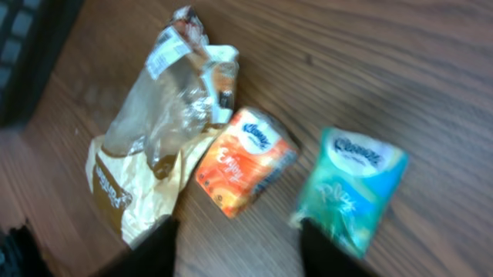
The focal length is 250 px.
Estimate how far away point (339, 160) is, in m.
0.155
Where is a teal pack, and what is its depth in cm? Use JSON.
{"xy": [350, 188], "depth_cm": 15.2}
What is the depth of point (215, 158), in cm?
19.7
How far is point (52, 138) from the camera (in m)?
0.344
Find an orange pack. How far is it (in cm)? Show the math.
Position in the image: (243, 161)
Edges: (207, 194), (280, 121)
Span in pixels = sqrt((280 - 207)^2 + (194 - 121)^2) = 103 px
Real span: about 8.0 cm
Depth = focal length * real span / span in pixels = 250 * 8.0 / 103 = 19.4 cm
